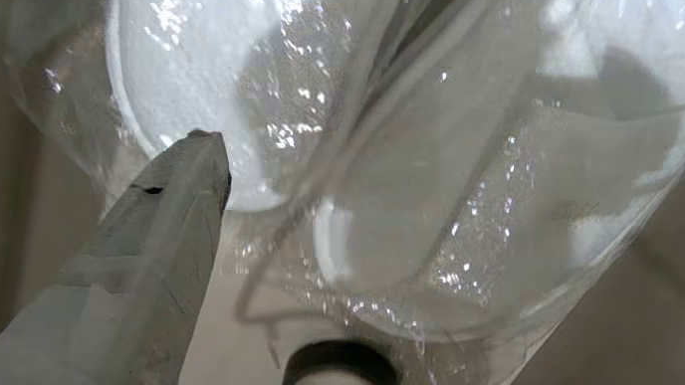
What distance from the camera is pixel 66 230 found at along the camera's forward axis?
343mm

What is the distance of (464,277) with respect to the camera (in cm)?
25.7

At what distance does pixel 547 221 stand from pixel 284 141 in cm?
10.3

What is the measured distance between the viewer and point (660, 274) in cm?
29.0

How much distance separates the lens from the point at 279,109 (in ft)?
0.772

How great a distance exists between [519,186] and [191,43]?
5.02 inches

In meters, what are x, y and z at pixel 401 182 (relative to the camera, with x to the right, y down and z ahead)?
(0.024, -0.004, 0.254)

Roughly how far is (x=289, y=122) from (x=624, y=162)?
0.122 metres

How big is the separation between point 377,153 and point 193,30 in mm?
80

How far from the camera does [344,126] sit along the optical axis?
237 millimetres

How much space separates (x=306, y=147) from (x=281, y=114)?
0.050ft

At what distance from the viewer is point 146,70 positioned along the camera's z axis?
0.230 m

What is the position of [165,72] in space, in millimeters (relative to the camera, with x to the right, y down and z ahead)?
(-60, -42, 230)

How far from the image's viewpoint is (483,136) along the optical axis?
0.775 feet

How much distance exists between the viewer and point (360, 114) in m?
0.242

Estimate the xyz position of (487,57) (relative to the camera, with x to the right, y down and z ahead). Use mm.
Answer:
(52, -48, 225)

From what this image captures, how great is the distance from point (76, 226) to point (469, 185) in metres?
0.208

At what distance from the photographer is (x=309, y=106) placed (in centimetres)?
23.4
